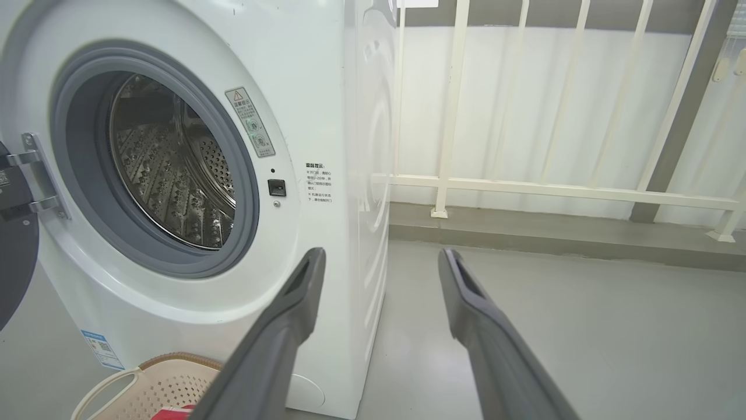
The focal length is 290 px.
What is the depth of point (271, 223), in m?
0.38
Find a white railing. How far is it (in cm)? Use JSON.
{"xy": [444, 181], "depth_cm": 113.3}
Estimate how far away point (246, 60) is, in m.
0.29
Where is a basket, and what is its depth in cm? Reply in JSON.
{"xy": [172, 380], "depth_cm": 49.9}
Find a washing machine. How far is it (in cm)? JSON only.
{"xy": [143, 140], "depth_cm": 61.9}
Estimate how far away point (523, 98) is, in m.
1.05
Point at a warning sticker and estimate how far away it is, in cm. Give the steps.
Position in the image: (236, 95)
Opposite edges: (233, 88), (268, 155)
Size in the image = sqrt((268 - 233)**2 + (155 - 88)**2) = 76 px
Actual size ~ 8.3 cm
Distance from the camera = focal length * actual size / size in the image = 290 * 8.3 / 76 = 31.7 cm
